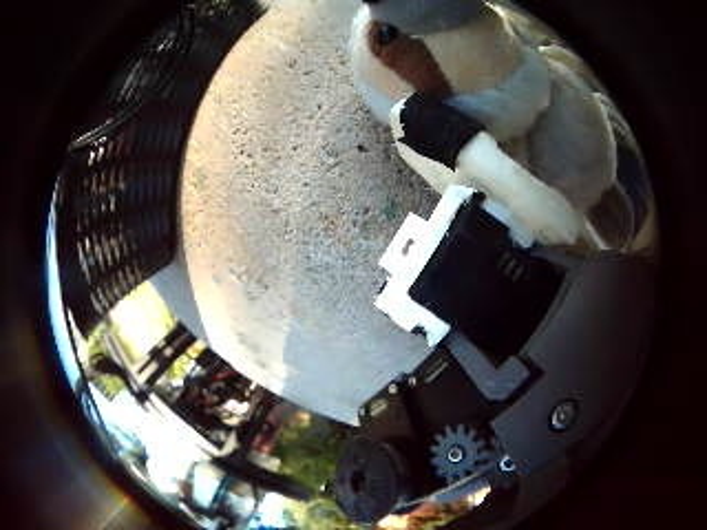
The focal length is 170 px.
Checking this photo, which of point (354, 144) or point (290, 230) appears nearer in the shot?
point (354, 144)

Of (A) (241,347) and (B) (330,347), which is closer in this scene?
(B) (330,347)

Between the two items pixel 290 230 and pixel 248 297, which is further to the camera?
pixel 248 297

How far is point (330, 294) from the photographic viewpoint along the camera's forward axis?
111 mm

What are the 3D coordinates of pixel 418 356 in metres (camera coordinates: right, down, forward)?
(0.055, 0.080, 0.122)

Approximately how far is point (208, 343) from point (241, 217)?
0.25 metres

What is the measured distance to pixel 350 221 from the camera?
9.1 cm

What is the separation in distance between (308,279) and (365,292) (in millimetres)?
39

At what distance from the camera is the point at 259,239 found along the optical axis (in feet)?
0.34

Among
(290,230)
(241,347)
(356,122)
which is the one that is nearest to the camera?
(356,122)

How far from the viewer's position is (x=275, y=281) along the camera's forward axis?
0.378 ft

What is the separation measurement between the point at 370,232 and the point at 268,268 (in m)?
0.07

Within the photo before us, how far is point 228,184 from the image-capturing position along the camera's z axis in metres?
0.09

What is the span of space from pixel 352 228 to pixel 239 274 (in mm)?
99

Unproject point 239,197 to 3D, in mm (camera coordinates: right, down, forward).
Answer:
(-75, -42, 95)

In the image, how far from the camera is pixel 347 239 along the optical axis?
3.74 inches

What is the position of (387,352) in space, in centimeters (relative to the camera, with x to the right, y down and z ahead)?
(2.9, 7.5, 12.5)

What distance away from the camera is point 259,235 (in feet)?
0.34

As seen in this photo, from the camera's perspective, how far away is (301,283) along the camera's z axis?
11.2 cm

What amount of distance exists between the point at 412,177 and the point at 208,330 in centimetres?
28.8

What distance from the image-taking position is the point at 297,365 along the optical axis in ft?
0.52

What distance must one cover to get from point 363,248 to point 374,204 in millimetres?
25

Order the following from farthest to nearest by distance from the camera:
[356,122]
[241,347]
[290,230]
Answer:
[241,347] > [290,230] > [356,122]
